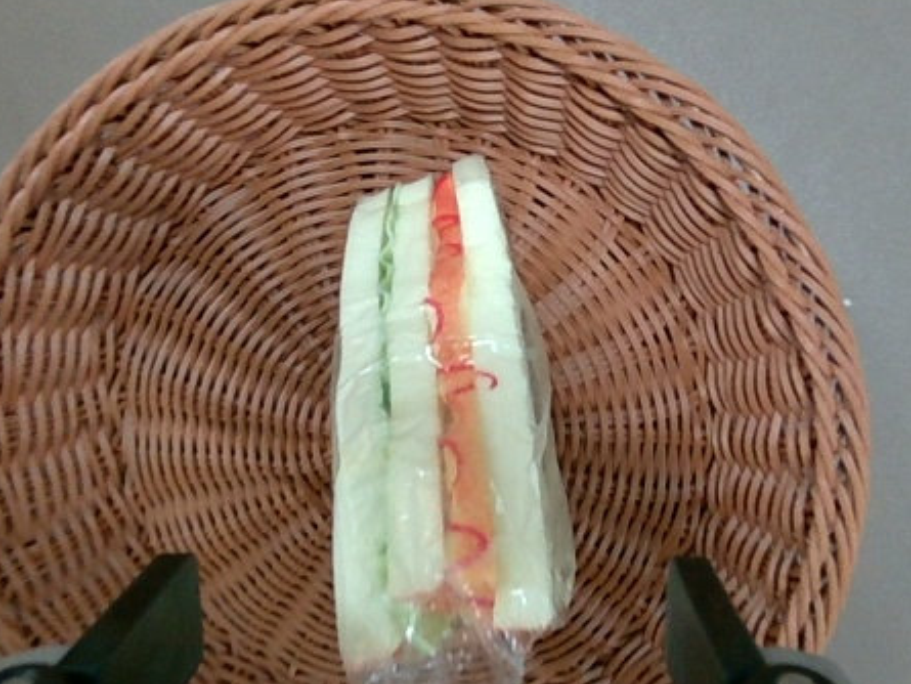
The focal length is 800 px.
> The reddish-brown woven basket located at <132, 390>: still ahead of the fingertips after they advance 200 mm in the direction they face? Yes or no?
no
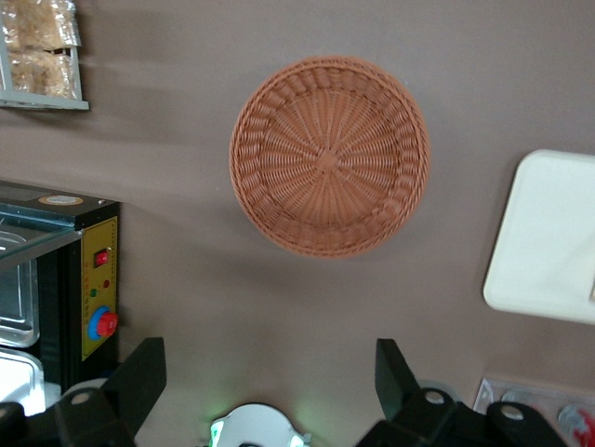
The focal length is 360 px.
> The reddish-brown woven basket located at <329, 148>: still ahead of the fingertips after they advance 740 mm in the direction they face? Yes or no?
no
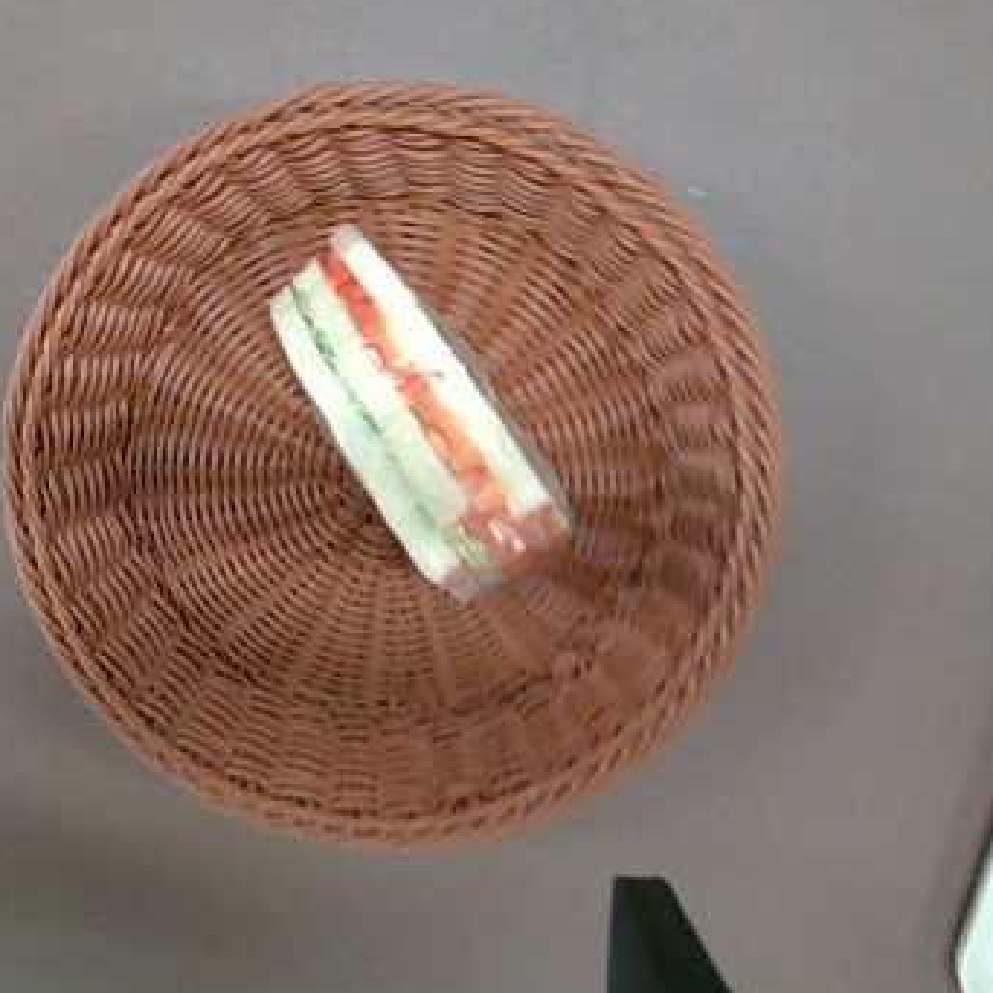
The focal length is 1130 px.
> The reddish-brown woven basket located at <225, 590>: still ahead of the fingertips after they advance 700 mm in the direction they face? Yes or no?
no
